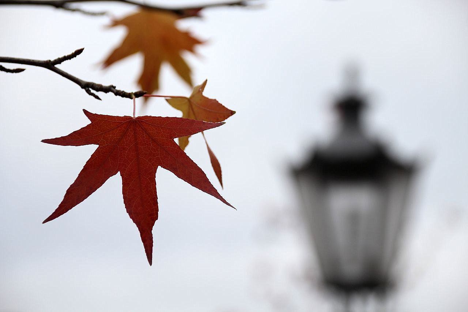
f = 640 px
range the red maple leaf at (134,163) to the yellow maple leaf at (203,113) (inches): 2
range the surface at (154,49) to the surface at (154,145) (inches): 9
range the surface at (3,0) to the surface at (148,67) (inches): 8
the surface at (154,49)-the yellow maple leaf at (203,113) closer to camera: yellow maple leaf at (203,113)
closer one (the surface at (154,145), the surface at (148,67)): surface at (154,145)
